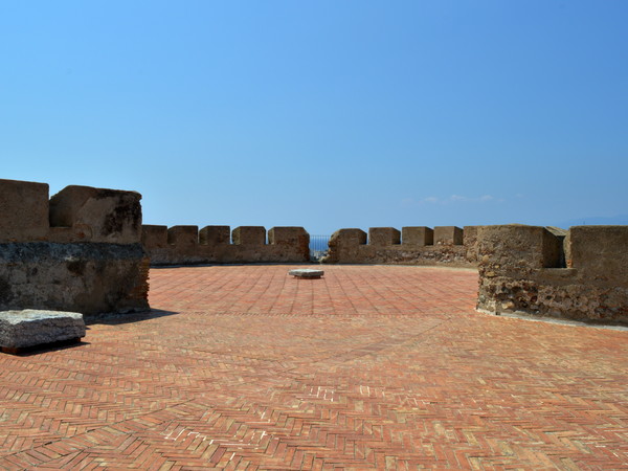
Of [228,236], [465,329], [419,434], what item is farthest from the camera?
[228,236]

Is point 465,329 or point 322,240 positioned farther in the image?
point 322,240

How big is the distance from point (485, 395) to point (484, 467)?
4.18 ft

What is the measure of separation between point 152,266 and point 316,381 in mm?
14313

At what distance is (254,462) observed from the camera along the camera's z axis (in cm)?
274

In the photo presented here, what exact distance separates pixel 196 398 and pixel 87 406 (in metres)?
0.82

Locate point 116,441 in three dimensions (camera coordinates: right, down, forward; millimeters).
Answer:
(-1292, 1346, 2957)

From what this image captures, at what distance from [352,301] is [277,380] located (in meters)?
5.07

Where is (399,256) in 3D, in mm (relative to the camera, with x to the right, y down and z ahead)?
(3497, 879, 18516)

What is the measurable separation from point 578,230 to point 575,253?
0.36 meters

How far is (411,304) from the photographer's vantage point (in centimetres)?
891

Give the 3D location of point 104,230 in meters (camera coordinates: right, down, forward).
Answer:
(-3.64, -0.08, 7.84)

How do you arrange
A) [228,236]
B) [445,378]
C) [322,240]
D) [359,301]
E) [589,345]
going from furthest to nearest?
[322,240], [228,236], [359,301], [589,345], [445,378]

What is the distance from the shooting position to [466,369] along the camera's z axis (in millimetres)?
4641

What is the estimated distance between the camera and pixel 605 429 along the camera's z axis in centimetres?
326

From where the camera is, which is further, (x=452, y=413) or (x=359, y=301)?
(x=359, y=301)

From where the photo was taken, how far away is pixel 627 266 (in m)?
6.53

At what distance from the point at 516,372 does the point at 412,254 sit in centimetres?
1380

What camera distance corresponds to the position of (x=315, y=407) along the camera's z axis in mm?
3582

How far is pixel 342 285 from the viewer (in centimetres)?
1205

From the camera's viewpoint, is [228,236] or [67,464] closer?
[67,464]

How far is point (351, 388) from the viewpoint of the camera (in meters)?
4.04

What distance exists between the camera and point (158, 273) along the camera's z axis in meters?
14.8
